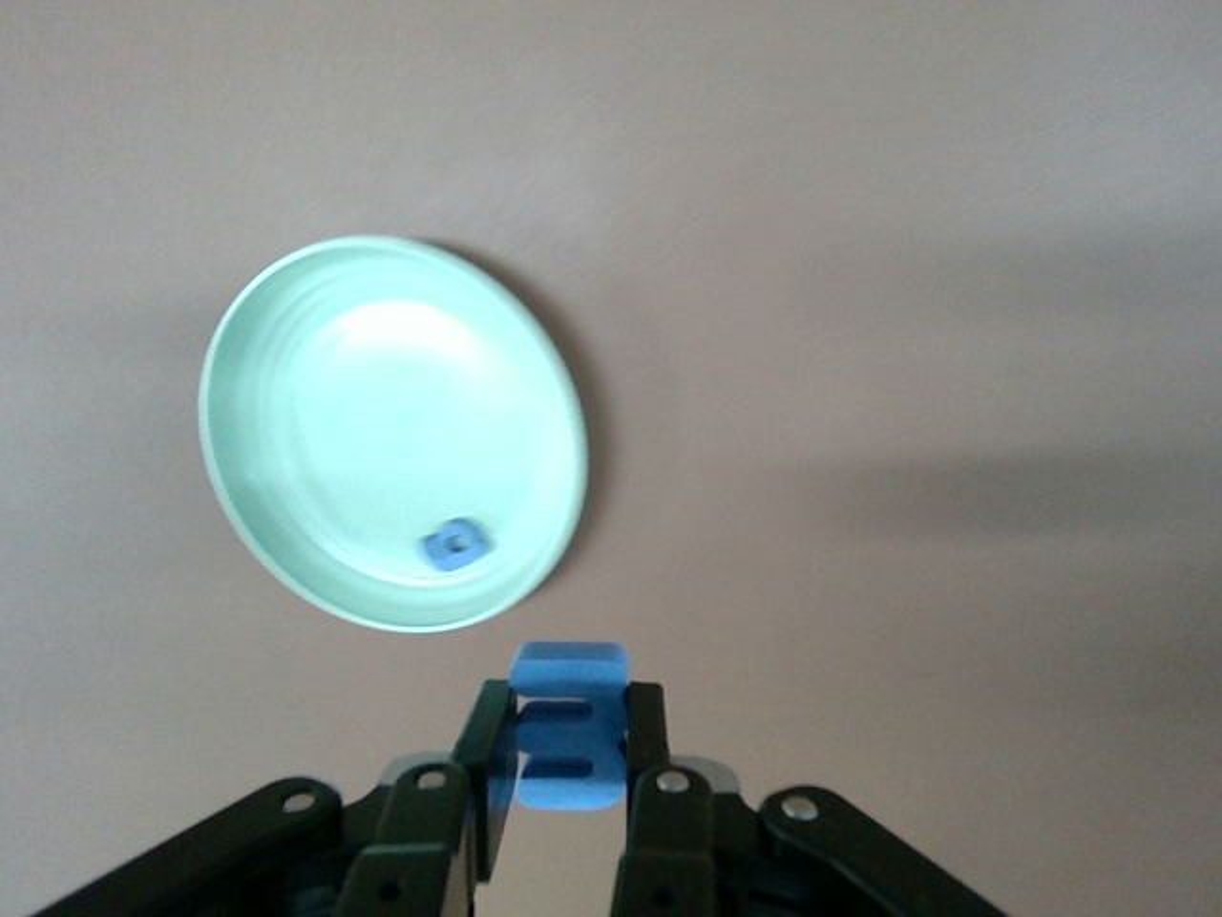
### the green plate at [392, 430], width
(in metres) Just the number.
0.199

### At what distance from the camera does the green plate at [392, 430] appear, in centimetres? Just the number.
38.1

